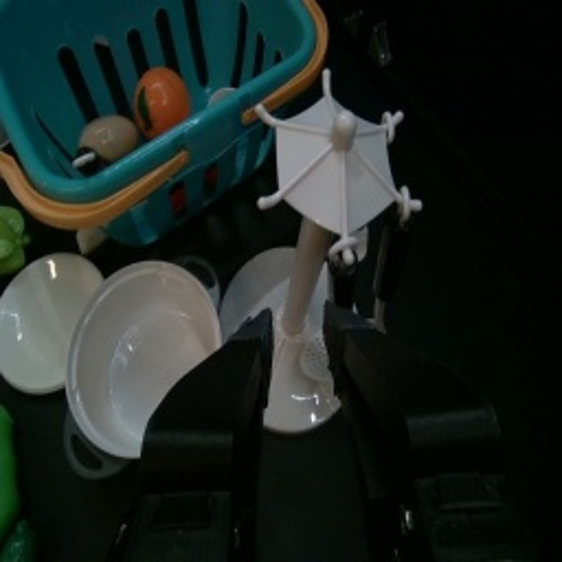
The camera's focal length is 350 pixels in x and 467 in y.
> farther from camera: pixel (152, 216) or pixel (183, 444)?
pixel (152, 216)
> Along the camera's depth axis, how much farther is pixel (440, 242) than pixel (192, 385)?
283 mm
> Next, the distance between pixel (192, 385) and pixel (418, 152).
398 mm
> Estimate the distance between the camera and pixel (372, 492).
102 mm
